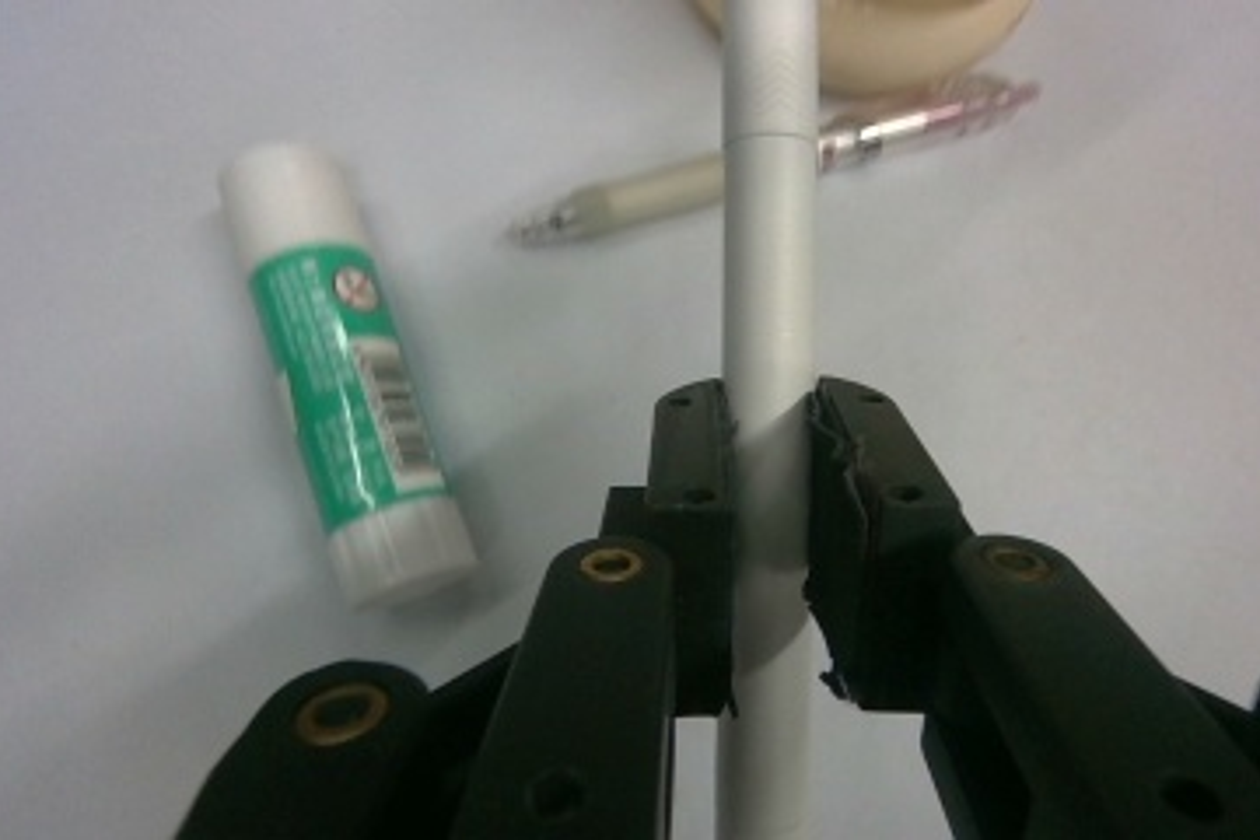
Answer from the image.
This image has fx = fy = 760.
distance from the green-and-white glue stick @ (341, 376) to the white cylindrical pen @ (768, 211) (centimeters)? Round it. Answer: 10 cm.
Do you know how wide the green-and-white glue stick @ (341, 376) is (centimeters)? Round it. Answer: 2 cm.
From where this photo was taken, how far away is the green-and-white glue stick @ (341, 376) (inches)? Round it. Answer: 6 in.
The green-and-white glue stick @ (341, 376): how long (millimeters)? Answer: 97 mm.
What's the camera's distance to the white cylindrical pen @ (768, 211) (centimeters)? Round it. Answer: 8 cm.
